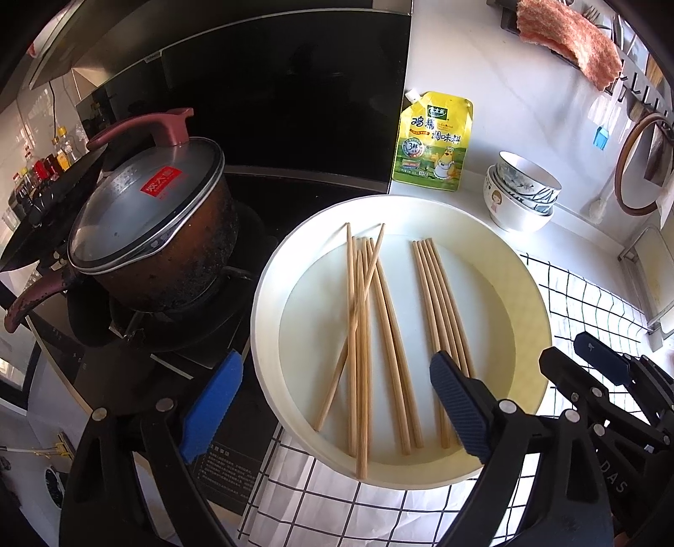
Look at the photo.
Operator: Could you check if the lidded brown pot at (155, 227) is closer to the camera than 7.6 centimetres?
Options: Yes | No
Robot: No
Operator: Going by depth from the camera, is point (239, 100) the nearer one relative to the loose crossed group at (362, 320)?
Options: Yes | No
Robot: No
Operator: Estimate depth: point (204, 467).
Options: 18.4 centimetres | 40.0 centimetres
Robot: 18.4 centimetres
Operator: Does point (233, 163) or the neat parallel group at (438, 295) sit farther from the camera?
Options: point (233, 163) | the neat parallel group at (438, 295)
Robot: point (233, 163)
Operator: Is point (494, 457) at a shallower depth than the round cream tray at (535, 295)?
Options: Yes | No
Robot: Yes
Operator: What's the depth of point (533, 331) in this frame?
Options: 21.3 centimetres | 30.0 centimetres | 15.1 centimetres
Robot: 21.3 centimetres
